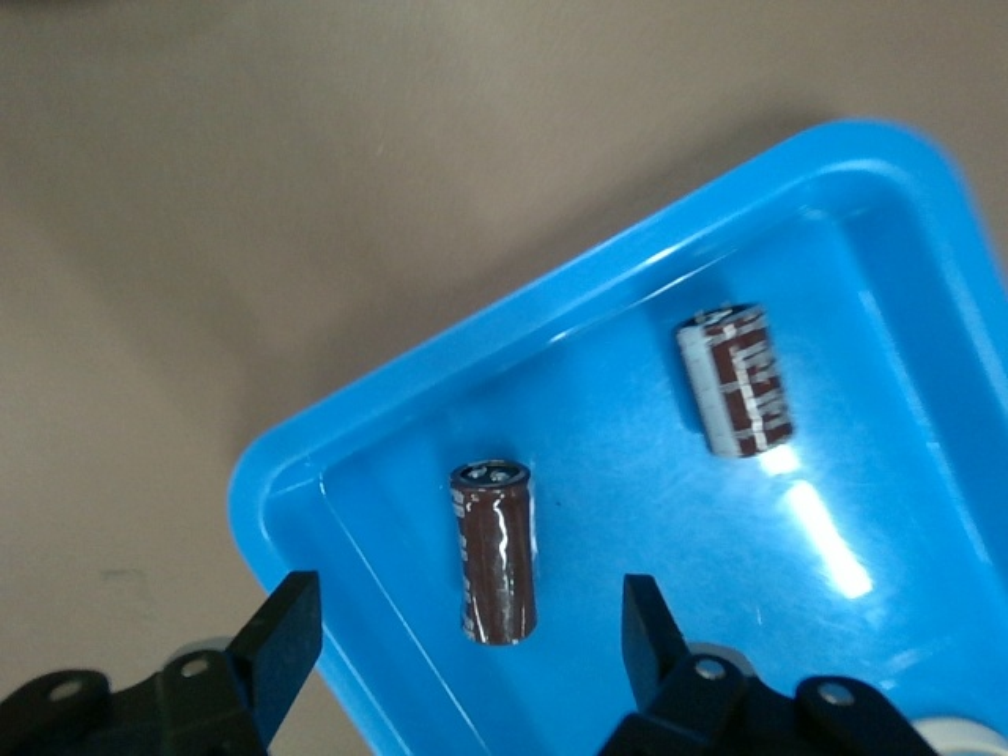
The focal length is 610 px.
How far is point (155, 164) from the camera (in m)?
0.225
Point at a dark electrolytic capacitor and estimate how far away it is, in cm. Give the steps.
Position in the image: (726, 347)
Edge pixels: (717, 311), (753, 454)
Size in pixels = √((753 - 717)² + (454 - 311)²) = 147 px
Physical size ≈ 4.9 cm
Depth = focal length · physical size / size in pixels = 610 · 4.9 / 147 = 20.3 cm
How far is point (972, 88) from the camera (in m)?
0.200
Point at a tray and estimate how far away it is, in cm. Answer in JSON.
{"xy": [844, 552], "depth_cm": 23.3}
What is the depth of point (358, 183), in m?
0.221
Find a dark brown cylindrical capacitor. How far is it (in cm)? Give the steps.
Position in the image: (492, 496)
Edge pixels: (488, 460), (504, 644)
Size in pixels = √((504 - 488)² + (644 - 460)²) = 185 px
Physical size ≈ 6.6 cm
Depth = focal length · physical size / size in pixels = 610 · 6.6 / 185 = 21.8 cm
